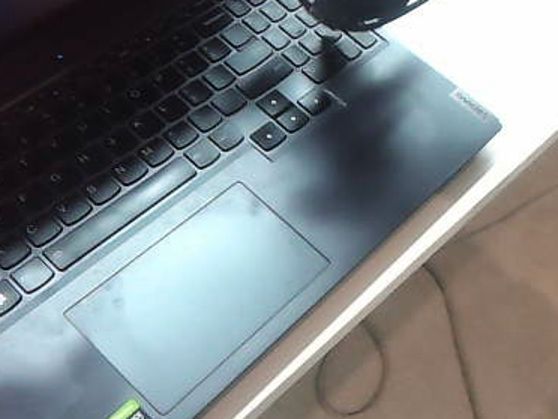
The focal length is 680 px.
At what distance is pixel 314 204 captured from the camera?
1.325 feet

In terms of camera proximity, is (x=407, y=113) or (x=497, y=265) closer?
(x=407, y=113)

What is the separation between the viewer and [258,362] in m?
0.364

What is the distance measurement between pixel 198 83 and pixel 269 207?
0.099m

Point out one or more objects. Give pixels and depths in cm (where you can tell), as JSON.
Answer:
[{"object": "touchpad", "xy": [194, 290], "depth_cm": 37.2}, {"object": "cable", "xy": [461, 365]}]

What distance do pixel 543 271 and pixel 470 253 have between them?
0.149 metres

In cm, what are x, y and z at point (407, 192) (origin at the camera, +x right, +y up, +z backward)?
(7.8, 1.0, -41.2)

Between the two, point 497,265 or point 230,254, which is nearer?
point 230,254

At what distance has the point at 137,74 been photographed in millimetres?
446

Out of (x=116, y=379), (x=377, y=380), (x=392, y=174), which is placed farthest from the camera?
(x=377, y=380)

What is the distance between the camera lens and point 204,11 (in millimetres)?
477

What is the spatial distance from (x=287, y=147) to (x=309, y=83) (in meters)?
0.055

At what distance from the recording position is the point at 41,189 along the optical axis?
400 mm

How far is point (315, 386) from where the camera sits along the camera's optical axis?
1130 mm

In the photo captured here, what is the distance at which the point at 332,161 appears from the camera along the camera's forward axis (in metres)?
0.421

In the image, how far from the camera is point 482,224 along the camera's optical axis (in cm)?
131.2

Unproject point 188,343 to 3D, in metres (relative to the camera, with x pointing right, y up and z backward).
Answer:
(-0.047, -0.069, -0.357)

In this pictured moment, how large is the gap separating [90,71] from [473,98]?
0.808ft
